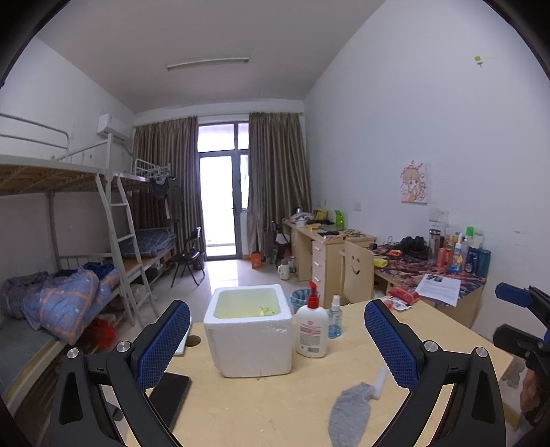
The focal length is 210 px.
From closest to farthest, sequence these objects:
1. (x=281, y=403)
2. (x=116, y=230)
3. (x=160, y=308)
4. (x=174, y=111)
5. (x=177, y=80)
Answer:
(x=281, y=403)
(x=160, y=308)
(x=177, y=80)
(x=116, y=230)
(x=174, y=111)

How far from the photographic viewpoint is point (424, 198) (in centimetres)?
124.3

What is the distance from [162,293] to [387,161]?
2927mm

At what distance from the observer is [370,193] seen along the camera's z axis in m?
1.950

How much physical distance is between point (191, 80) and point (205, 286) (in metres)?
3.186

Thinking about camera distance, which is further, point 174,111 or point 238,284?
point 174,111

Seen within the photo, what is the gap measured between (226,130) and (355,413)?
4203 mm

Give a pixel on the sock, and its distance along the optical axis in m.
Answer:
(349, 411), 0.281 m

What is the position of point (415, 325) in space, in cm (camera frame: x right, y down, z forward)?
(43.8, 27.4, 52.6)

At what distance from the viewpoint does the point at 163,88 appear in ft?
8.077

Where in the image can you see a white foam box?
(253,344)

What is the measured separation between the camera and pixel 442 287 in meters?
0.728

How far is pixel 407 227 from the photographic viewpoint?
1456 millimetres

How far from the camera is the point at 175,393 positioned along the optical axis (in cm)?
31.8

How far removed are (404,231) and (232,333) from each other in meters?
1.604

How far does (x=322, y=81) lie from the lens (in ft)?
8.415

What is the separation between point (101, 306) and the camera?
3.632 feet

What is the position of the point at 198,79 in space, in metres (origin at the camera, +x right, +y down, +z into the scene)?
(-1.231, -2.522, 2.470)

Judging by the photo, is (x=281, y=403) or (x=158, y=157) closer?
(x=281, y=403)

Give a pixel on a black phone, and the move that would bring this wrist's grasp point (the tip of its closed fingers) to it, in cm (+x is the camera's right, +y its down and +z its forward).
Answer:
(168,395), offset (-22.4, 29.1, 17.6)
